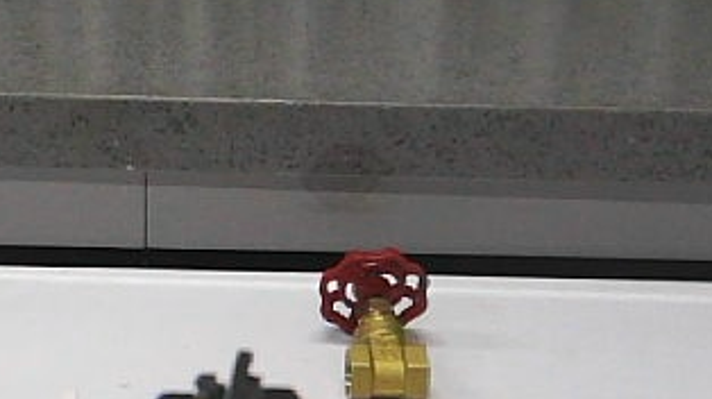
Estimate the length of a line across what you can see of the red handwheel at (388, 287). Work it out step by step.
Real size ≈ 5.0 cm
Endpoints: (321, 295), (427, 283)
Apparent size = √((427 − 321)² + (295 − 283)²) = 107 px
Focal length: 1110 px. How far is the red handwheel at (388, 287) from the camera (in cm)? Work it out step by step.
Depth = focal length × real size / apparent size = 1110 × 5.0 / 107 = 51.9 cm
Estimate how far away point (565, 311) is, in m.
0.57
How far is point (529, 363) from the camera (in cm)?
52.0
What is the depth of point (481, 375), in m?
0.51
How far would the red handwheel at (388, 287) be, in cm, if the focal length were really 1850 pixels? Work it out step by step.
Depth = focal length × real size / apparent size = 1850 × 5.0 / 107 = 86.4 cm
